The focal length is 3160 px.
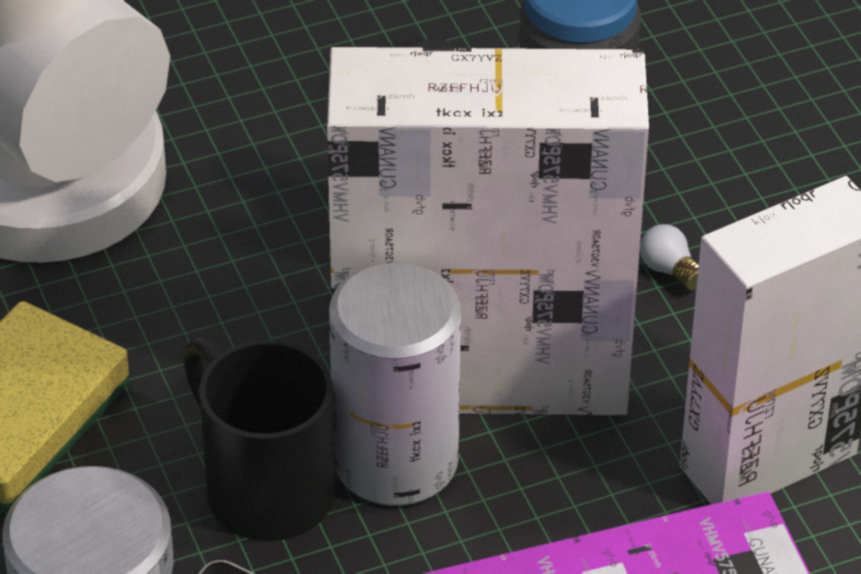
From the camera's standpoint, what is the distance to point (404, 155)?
1561 millimetres

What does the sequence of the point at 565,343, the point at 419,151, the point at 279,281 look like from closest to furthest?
1. the point at 419,151
2. the point at 565,343
3. the point at 279,281

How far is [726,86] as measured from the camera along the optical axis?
1881 mm

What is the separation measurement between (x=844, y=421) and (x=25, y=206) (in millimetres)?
468

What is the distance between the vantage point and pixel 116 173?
1.78 m

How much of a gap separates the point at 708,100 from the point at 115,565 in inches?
19.71

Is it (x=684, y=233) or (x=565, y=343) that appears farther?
(x=684, y=233)

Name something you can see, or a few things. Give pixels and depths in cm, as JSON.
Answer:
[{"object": "can", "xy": [395, 382], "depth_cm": 158.1}, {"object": "sponge", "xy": [49, 392], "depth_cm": 167.3}]

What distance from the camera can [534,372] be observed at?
5.495 feet

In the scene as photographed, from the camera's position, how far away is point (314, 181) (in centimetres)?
182.3

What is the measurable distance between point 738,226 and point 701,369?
0.09 m

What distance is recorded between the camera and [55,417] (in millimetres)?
1661

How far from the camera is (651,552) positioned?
5.229ft

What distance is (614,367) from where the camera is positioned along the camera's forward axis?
167.1 cm

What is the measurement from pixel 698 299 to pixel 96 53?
359 mm

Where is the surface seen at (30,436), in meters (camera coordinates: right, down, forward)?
(-0.209, 0.078, 1.652)

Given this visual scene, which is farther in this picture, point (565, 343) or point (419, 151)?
point (565, 343)

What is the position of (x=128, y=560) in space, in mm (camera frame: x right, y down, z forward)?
(-151, 137, 1584)
